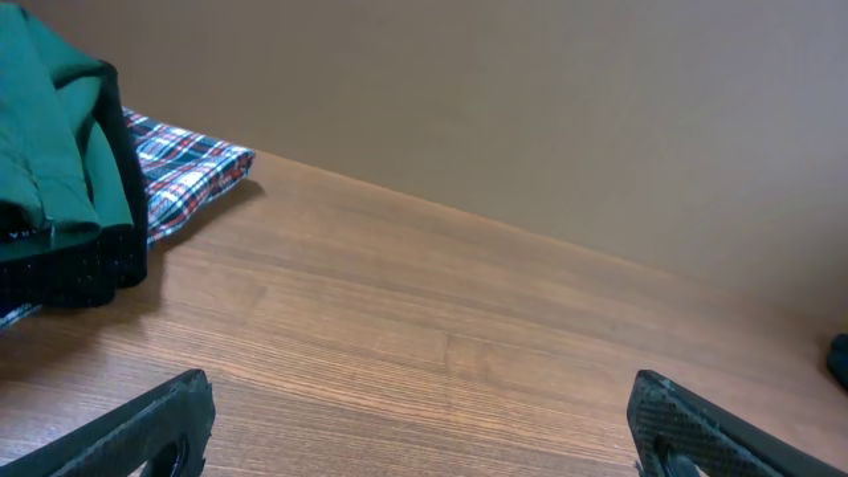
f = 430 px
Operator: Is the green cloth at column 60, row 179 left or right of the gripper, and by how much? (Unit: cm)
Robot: Left by 22.0 cm.
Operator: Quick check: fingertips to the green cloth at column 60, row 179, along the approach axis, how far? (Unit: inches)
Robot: 6.9 in.
